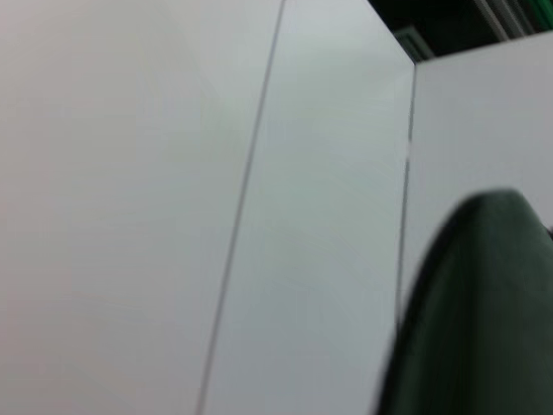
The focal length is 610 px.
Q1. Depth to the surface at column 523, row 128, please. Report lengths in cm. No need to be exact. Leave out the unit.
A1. 98

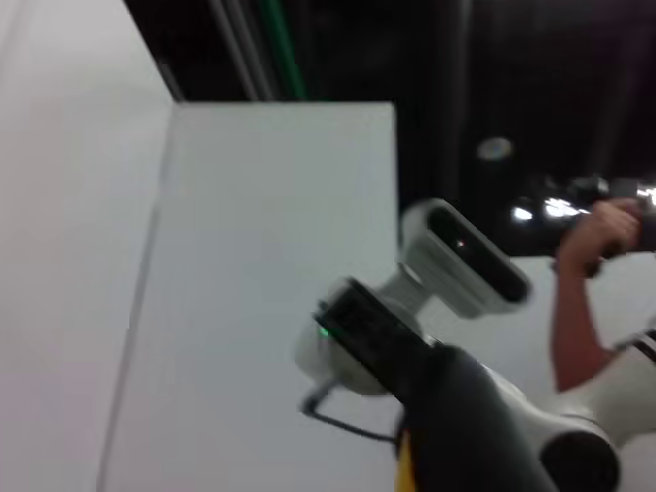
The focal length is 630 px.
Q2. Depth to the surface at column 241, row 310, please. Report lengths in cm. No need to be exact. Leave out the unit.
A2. 86

